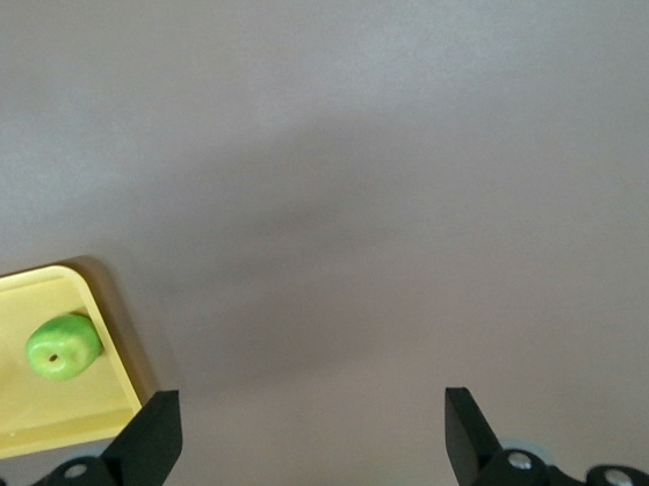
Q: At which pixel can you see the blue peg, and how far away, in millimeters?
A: not in this picture
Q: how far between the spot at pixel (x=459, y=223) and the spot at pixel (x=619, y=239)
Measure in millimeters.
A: 203
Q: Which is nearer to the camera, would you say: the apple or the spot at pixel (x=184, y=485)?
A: apple
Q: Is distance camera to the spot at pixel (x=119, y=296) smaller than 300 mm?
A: no
